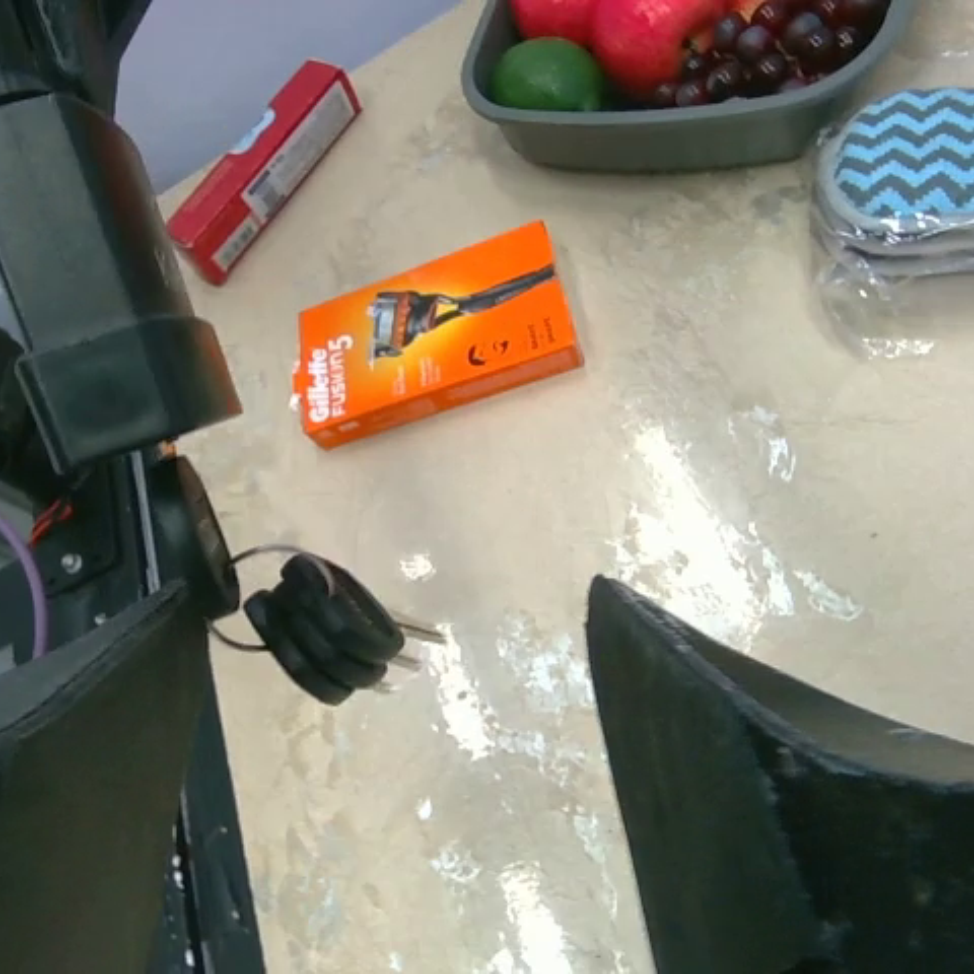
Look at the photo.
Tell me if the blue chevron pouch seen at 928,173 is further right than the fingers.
yes

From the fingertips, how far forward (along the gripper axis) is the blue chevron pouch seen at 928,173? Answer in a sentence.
In the pointing direction, the distance still to close between the jaws and the blue chevron pouch seen at 928,173 is 27.1 centimetres.

